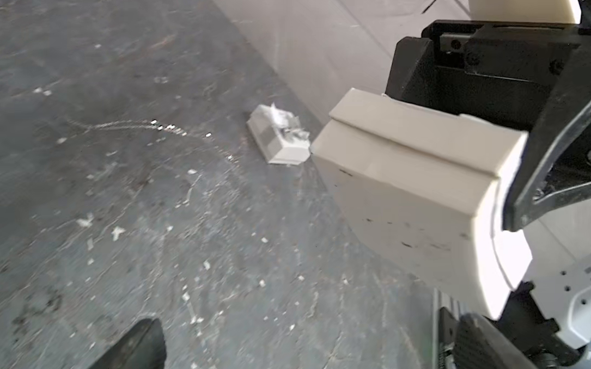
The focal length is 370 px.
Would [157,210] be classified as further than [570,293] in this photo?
No

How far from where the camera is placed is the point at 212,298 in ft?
1.078

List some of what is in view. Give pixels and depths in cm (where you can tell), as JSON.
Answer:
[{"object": "thin silvery chain", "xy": [140, 124]}, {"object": "box", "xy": [411, 185], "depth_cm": 12.0}]

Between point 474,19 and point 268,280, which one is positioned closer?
point 474,19

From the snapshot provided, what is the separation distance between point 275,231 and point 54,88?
10.19 inches

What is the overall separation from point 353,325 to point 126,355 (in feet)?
1.239

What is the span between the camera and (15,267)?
0.244 m

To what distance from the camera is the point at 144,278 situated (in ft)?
0.977

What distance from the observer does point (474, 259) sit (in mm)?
119

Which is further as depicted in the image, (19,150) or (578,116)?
(19,150)

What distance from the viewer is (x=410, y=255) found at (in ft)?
0.481

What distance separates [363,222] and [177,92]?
1.250 ft

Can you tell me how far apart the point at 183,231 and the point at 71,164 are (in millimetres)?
106

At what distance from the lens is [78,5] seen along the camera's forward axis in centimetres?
43.4

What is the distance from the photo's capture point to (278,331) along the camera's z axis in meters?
0.356

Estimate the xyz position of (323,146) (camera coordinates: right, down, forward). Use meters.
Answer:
(0.012, -0.015, 0.149)

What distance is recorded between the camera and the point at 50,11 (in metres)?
0.397

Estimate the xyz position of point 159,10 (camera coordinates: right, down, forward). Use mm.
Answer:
(-216, -262, 563)
